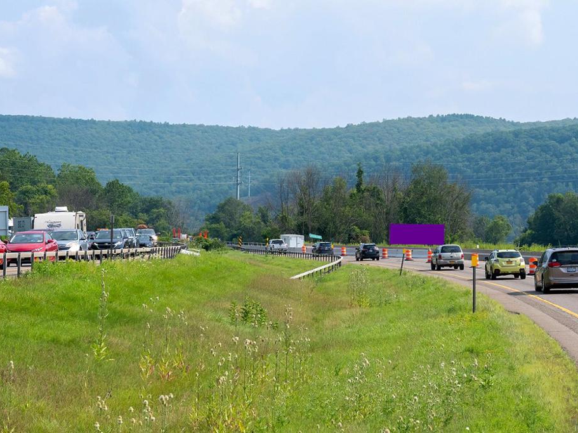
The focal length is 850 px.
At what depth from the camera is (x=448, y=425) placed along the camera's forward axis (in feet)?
31.8

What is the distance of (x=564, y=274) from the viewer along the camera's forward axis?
29.3m

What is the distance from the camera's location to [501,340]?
50.0 feet

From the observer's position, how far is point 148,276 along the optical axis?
92.8 feet

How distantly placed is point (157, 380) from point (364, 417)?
5239 mm

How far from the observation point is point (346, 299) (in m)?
31.9

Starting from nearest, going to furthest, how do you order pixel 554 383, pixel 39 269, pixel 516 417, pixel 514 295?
pixel 516 417 < pixel 554 383 < pixel 39 269 < pixel 514 295

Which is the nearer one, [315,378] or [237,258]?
[315,378]

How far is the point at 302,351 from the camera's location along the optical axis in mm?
16154

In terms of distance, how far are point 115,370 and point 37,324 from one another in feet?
10.4

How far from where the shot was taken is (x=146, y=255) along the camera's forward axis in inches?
1705

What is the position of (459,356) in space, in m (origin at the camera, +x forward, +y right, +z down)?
(14.28, 2.88, 2.37)

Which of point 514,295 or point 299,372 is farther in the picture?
point 514,295

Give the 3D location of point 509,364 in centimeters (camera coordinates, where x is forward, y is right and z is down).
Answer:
(1283, 335, 224)

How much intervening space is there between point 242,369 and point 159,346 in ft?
9.42

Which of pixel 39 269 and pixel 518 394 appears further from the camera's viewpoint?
pixel 39 269

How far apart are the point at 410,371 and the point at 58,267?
1463 centimetres

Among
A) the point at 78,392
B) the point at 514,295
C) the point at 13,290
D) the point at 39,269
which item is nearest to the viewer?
the point at 78,392

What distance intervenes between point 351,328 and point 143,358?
7927 millimetres

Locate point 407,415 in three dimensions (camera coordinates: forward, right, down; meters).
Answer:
(10.10, 1.41, 2.38)

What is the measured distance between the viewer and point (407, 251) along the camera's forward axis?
248 feet

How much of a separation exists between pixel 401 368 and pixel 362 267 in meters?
35.5

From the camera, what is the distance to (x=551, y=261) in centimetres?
2934
